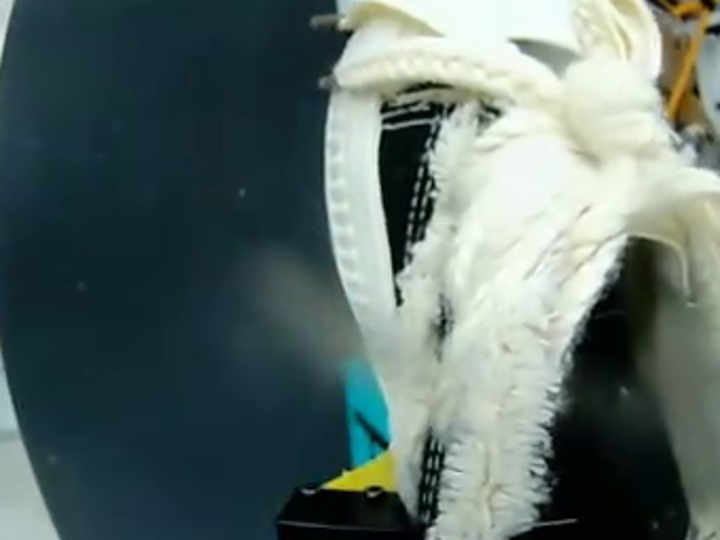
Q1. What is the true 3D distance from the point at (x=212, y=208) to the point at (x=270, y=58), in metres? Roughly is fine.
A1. 0.16 m.

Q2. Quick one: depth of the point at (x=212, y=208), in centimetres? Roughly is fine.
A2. 40 cm.

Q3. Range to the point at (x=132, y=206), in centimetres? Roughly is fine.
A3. 38 cm.

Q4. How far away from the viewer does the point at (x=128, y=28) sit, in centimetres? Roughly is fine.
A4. 37 cm.

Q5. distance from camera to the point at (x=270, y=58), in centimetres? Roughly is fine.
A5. 41 cm.

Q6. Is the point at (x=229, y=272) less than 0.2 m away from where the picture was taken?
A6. No.

